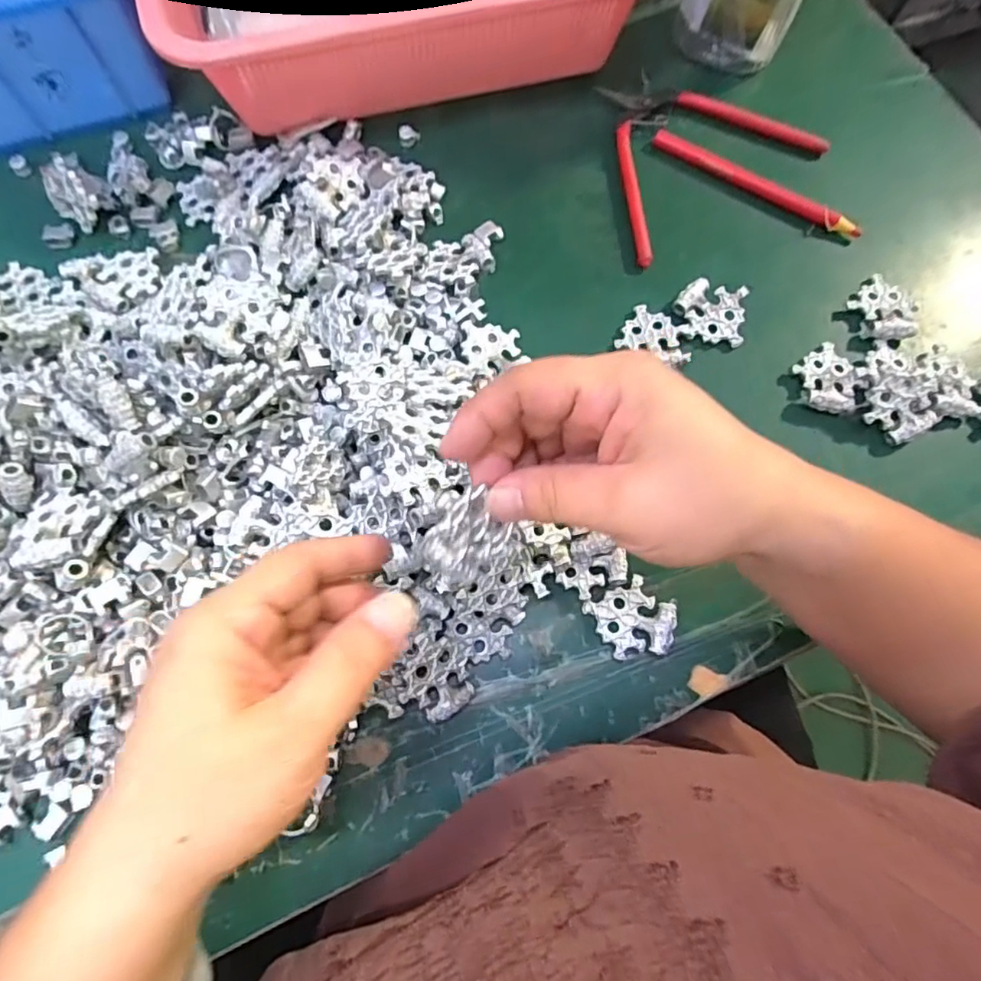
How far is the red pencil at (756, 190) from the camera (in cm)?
37.6
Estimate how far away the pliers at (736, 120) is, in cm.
38.5
